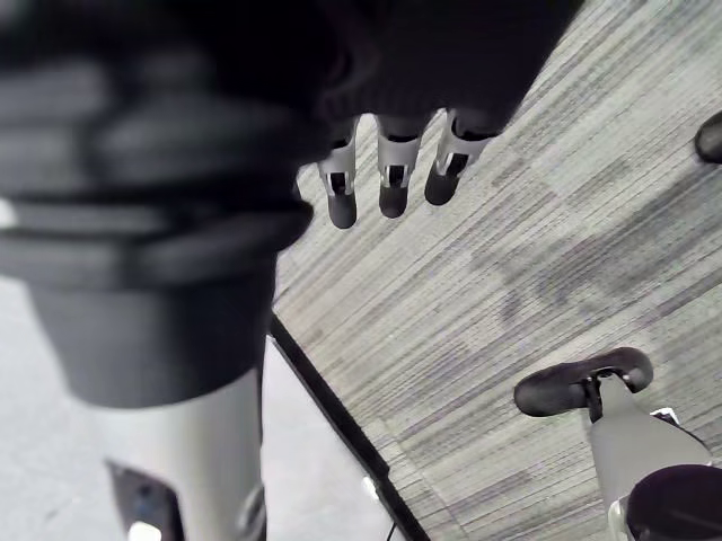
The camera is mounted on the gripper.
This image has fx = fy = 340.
The spot at (676, 135) is more remote from the camera than the spot at (527, 82) by 16.2 inches.
The actual distance between the spot at (335, 275) and the spot at (586, 445) is close to 20.8 inches.
The distance from the camera to the spot at (367, 309) comes out to 27.2 inches.
The z-distance from the camera to the spot at (146, 324) is 1.8 inches.
